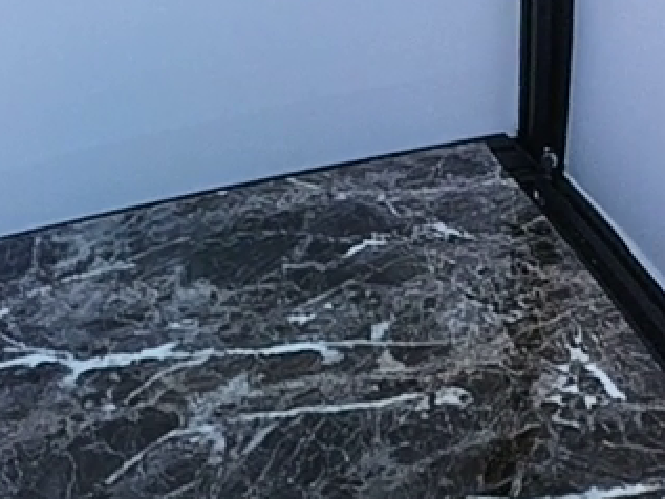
**Question:** Which is further into the scene, point 74,334 or point 307,193?
**Answer:** Point 307,193

**Question:** Estimate depth: point 53,411.
**Answer:** About 13.0 inches

**Question:** camera to point 215,198 distance pls
**Answer:** About 18.7 inches

**Question:** Point 215,198 and point 307,193: distance?
**Answer:** About 2.5 inches

**Question:** Measure the straight-line distance from point 242,273 to point 387,359.
**Answer:** About 4.2 inches

